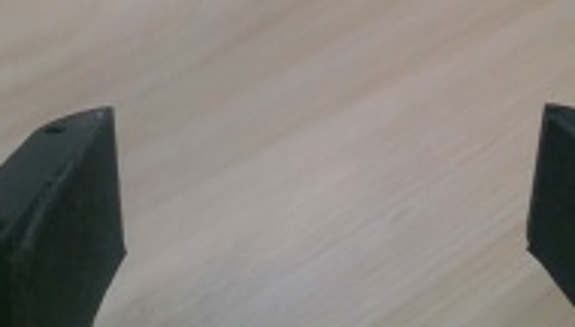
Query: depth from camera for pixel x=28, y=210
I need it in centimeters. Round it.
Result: Looks like 7cm.
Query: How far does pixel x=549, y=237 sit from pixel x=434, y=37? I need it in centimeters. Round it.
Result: Straight line: 9cm.
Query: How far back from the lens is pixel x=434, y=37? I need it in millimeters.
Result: About 178mm.
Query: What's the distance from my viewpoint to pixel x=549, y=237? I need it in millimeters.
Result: It's roughly 100mm from the lens.
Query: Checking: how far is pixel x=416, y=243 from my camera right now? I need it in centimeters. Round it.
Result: Looks like 15cm.
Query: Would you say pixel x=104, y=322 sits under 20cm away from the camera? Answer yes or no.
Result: yes
